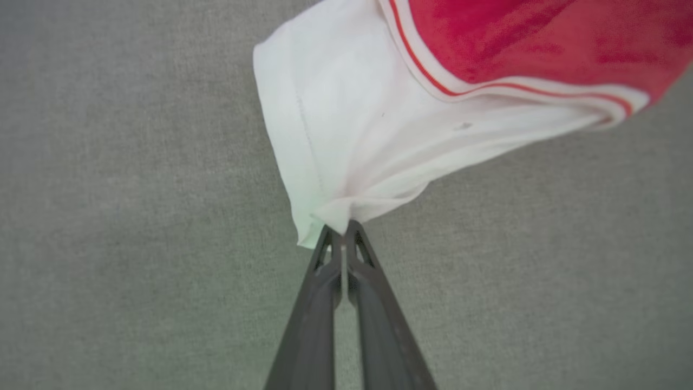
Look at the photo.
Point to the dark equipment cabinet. I don't see any dark equipment cabinet in this image.
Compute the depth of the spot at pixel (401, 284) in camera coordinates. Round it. ~14 centimeters
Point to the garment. (367, 124)
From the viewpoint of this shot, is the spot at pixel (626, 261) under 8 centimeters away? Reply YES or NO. NO
